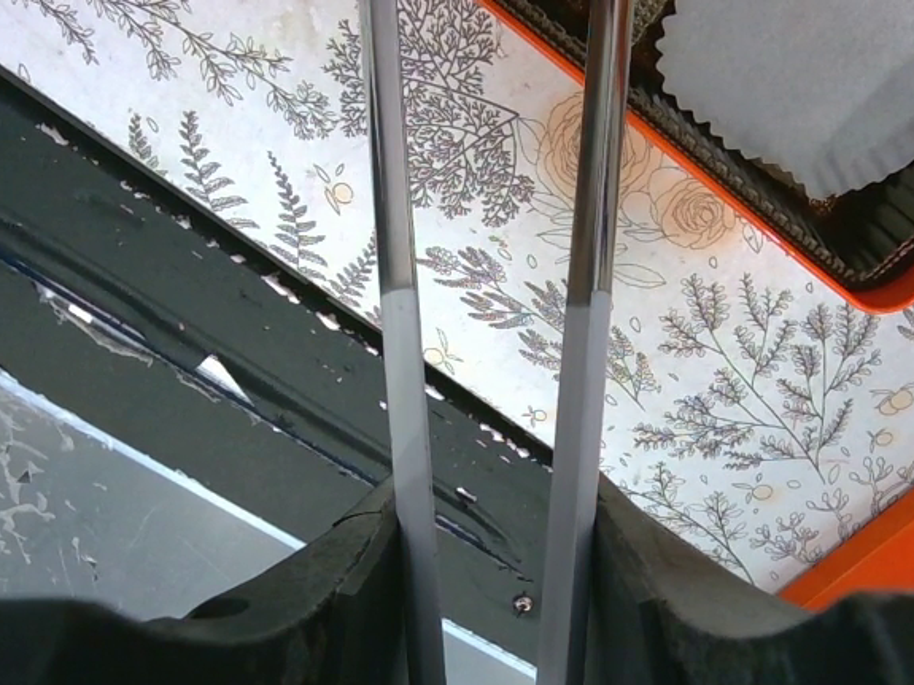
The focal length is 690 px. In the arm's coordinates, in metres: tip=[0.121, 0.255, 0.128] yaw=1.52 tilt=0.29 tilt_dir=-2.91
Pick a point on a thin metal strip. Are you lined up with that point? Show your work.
Thin metal strip: pixel (568, 644)
Where the gripper would land: (529, 250)
Gap right in the picture ≈ 0.015 m
Gap up in the picture ≈ 0.008 m, after correcting for the viewing angle (in raw pixels, the point is below the landing spot)
Picture right, in the arm's axes = (cos(yaw), sin(yaw)) = (cos(1.52), sin(1.52)) = (0.051, 0.999)
Picture up, in the arm's axes = (-sin(yaw), cos(yaw)) = (-0.999, 0.051)
Move = gap right · picture right + gap up · picture up = 0.015 · (0.051, 0.999) + 0.008 · (-0.999, 0.051) = (-0.007, 0.015) m
Goal = tip + move = (0.121, 0.255) + (-0.007, 0.015) = (0.114, 0.270) m
Length of the move = √((-0.007)² + 0.015²) = 0.017 m
Lined up (within 0.02 m)? 0.017 < 0.02, so yes
